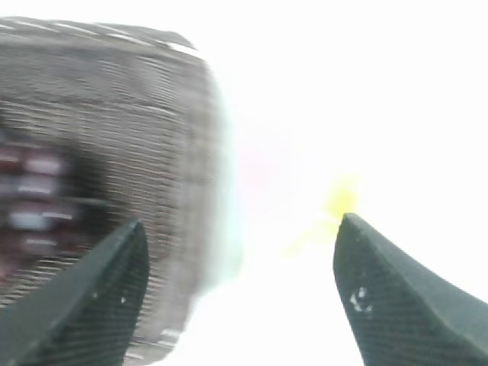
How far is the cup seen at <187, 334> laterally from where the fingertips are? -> Not in the image
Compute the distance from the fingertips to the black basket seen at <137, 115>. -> 20.3 centimetres
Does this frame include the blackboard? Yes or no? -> No
